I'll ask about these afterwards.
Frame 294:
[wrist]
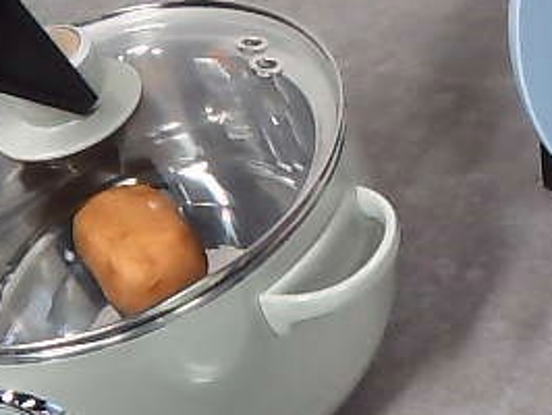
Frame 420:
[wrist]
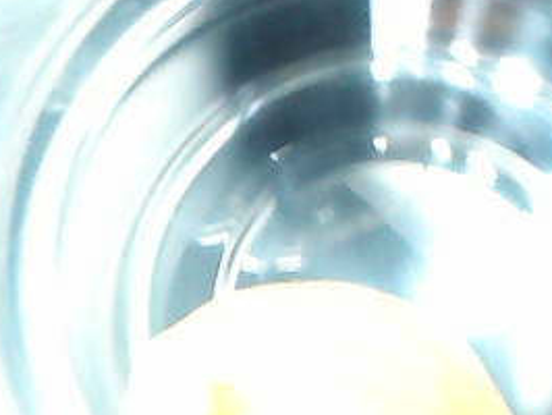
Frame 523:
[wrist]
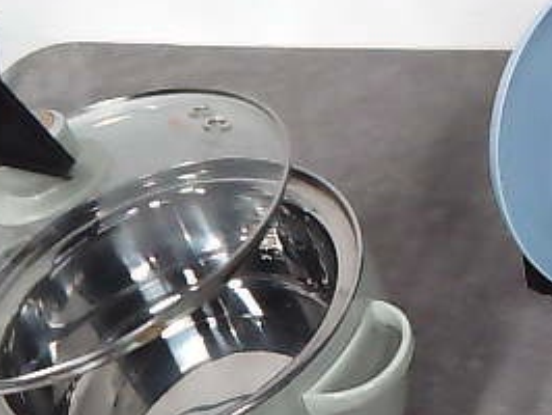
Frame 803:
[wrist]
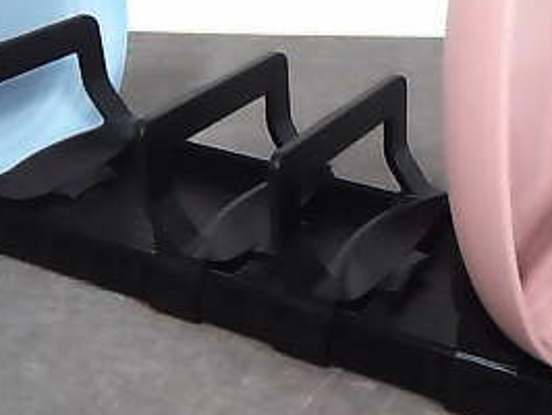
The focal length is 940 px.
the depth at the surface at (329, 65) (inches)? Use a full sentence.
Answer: As far as I can tell, the surface at (329, 65) is 25.8 inches from the camera.
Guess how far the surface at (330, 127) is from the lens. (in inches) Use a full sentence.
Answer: The estimated depth of the surface at (330, 127) from the camera is 14.2 inches.
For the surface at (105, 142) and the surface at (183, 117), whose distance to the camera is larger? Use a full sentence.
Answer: Out of the surface at (105, 142) and the surface at (183, 117), the one further from the camera is the surface at (105, 142).
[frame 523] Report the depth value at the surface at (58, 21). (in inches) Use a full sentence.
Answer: Measured from the camera, the surface at (58, 21) is 45.5 inches away.
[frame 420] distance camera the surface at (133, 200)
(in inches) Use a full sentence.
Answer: The distance from the camera to the surface at (133, 200) is 12.2 inches.
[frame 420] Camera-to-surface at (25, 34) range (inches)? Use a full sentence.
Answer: Along the camera's viewing axis, the surface at (25, 34) is 16.5 inches out.
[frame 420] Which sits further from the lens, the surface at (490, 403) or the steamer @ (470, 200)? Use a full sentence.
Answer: Between the steamer @ (470, 200) and the surface at (490, 403), the object deeper in the scene is the steamer @ (470, 200).
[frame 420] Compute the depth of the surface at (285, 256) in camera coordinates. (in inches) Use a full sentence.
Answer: The photo places the surface at (285, 256) at a depth of 13.5 inches.
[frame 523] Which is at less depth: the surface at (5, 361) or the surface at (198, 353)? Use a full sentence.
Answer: In the depth comparison of the surface at (5, 361) and the surface at (198, 353), the closer one is the surface at (5, 361).
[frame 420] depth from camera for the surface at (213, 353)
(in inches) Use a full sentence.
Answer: The surface at (213, 353) sits 3.9 inches from the camera.
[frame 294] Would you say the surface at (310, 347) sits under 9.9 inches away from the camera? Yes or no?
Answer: no
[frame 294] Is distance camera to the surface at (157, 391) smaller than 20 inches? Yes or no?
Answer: yes
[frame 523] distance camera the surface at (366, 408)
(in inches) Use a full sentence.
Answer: The surface at (366, 408) appears at a camera distance of 18.8 inches.
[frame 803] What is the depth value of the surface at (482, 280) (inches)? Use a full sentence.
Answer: The surface at (482, 280) is at a depth of 10.9 inches.
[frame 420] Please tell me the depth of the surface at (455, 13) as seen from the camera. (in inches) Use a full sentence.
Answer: From where the picture was taken, the surface at (455, 13) is about 11.6 inches away.
